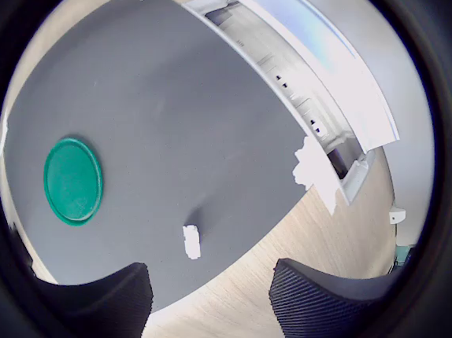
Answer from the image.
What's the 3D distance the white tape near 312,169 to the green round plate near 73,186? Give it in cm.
about 25.0 cm

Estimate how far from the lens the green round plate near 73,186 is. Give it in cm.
about 16.5 cm

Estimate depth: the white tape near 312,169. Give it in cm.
about 22.4 cm

